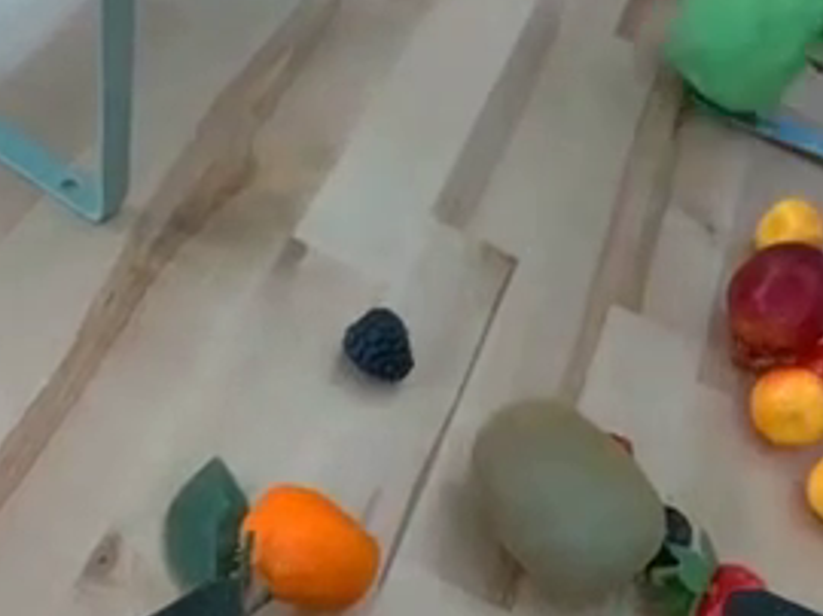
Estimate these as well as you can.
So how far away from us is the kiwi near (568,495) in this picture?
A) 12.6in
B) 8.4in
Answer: A)
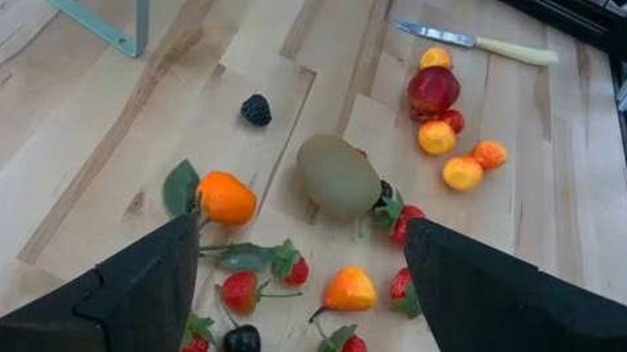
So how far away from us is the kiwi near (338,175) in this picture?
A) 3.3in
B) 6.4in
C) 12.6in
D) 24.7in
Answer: C)
